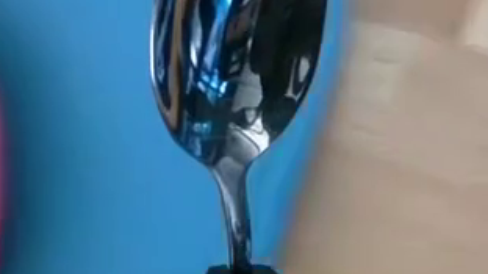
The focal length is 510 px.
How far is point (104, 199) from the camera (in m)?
0.215
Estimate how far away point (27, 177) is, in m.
0.227
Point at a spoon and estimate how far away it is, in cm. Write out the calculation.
Location: (240, 35)
Opposite edges: (152, 73), (303, 98)
Apparent span = √((303 - 152)² + (98 - 73)²) = 153 px
Actual span ≈ 3.1 cm
Distance = focal length · actual span / apparent span = 510 · 3.1 / 153 = 10.3 cm
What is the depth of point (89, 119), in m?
0.219
